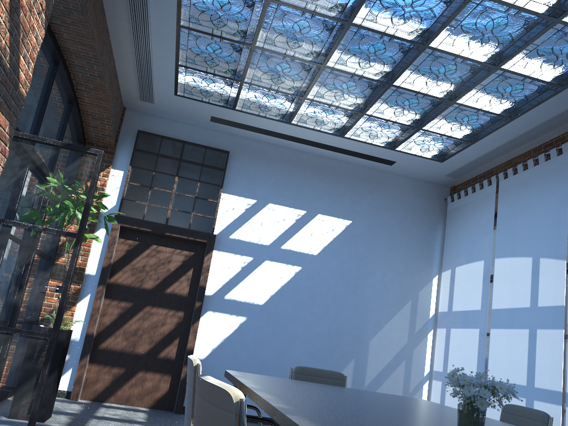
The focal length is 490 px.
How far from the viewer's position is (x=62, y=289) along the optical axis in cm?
398

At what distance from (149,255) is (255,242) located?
151 centimetres

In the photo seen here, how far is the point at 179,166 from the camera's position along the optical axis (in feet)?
23.0

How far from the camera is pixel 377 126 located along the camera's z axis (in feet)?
21.0

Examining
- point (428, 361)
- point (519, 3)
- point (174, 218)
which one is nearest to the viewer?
point (519, 3)

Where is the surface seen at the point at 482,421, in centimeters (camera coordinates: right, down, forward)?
(86, 82, 214)

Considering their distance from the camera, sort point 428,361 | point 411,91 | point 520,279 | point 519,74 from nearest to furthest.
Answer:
point 519,74
point 411,91
point 520,279
point 428,361

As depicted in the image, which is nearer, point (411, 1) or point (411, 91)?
point (411, 1)

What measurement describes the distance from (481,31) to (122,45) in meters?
3.71

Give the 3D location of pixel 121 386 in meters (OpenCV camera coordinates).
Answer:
(-2.13, 2.01, 6.44)

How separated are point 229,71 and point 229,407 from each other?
4.77m

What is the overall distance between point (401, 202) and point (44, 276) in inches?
215

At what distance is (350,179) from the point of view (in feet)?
25.2

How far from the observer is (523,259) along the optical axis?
5.87 meters

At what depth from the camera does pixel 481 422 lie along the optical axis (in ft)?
7.00

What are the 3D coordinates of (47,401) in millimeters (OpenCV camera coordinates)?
(-2290, 1642, 4769)

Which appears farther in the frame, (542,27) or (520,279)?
(520,279)

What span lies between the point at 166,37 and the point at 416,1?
258cm

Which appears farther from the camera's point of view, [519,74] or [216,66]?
[216,66]

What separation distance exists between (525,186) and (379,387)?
3.42m

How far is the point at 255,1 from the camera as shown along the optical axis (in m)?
4.42

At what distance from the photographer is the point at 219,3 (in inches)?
178

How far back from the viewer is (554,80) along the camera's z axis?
4848mm
